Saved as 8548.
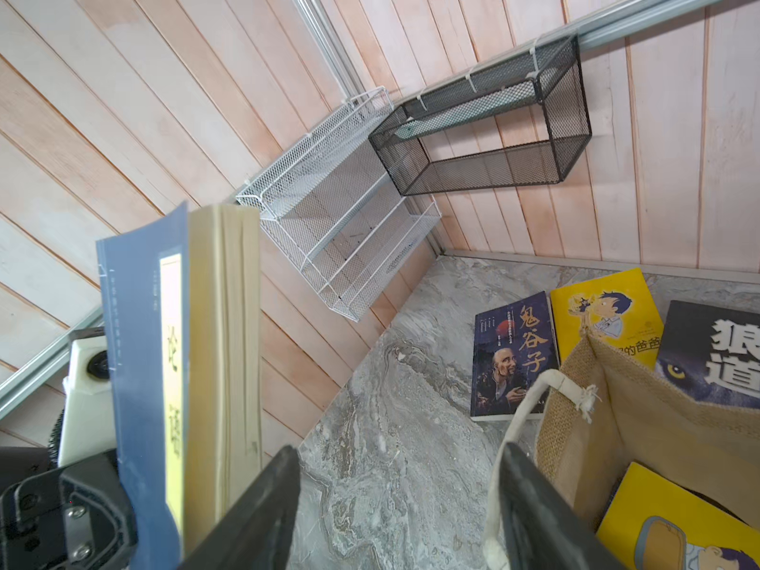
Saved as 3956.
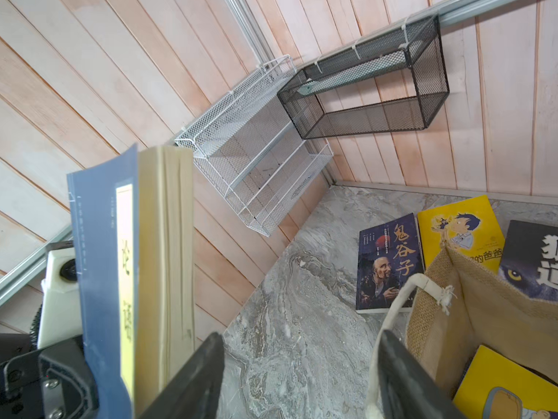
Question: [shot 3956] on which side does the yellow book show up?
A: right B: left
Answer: A

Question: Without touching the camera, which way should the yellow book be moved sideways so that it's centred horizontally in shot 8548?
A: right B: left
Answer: B

